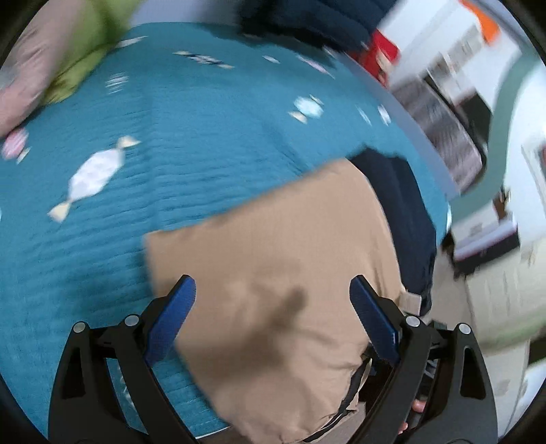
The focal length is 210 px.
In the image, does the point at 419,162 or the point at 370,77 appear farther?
the point at 370,77

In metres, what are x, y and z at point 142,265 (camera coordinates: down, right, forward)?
(0.052, -0.149, 0.202)

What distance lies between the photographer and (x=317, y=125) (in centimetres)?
45.9

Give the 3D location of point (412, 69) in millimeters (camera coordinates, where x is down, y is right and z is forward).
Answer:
(-1331, 1238, 1186)

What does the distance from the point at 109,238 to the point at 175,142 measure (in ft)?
0.571

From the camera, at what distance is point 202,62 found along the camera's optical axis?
416 millimetres

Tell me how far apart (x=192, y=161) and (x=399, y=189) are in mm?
365

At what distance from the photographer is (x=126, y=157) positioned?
24.2 centimetres

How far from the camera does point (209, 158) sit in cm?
29.9

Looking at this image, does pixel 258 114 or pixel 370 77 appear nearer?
pixel 258 114

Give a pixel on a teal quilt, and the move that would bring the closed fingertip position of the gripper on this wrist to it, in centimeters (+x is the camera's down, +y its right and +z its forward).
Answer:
(170, 188), offset (-7.7, -13.5, 12.3)

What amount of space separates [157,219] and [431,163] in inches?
38.78

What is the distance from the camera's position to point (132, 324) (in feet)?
0.206

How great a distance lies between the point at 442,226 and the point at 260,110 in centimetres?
68.2

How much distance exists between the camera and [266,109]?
408 mm

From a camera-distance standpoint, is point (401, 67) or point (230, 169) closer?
point (230, 169)

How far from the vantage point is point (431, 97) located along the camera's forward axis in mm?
617

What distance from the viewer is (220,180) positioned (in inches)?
11.39
